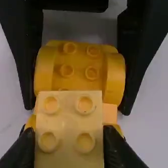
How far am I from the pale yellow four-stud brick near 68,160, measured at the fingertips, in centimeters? Around 1.2cm to the pale yellow four-stud brick near 68,160.
